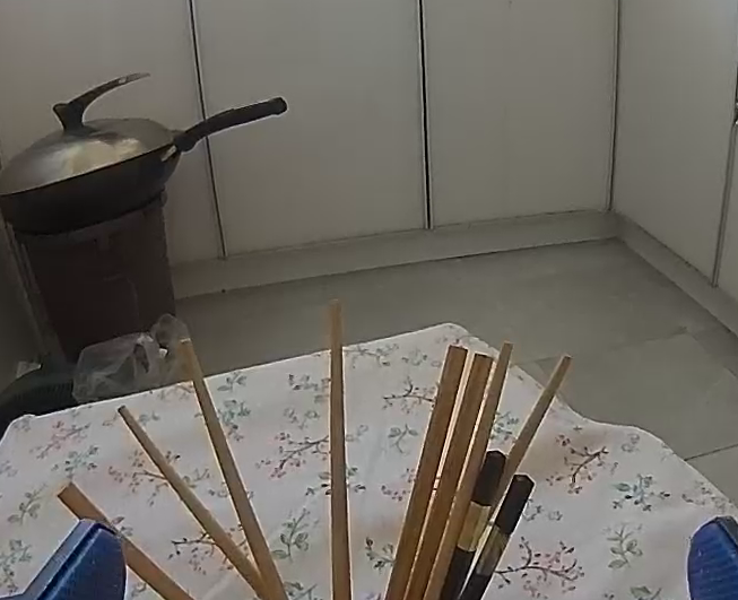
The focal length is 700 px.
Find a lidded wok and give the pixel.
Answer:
(101, 168)

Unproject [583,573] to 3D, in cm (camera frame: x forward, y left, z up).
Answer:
(40.2, -13.5, -17.3)

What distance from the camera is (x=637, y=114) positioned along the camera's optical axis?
125.6 centimetres

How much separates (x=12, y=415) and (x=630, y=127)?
48.44 inches

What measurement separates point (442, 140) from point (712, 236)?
1.759 feet

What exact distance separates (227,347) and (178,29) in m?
0.567

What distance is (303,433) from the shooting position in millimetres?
547

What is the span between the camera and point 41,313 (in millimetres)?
1048

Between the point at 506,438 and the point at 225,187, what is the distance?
90.8 centimetres

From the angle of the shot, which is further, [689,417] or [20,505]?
[689,417]

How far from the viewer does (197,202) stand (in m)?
1.281

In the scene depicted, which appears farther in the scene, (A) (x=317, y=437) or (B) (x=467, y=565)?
(A) (x=317, y=437)

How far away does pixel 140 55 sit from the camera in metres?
1.130

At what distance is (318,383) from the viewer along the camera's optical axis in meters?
0.599

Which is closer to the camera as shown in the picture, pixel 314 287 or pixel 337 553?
pixel 337 553

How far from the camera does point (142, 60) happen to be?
113.5 centimetres

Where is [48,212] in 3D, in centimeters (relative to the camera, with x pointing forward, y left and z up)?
(91.7, 45.9, 12.7)

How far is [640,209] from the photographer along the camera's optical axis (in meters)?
1.325
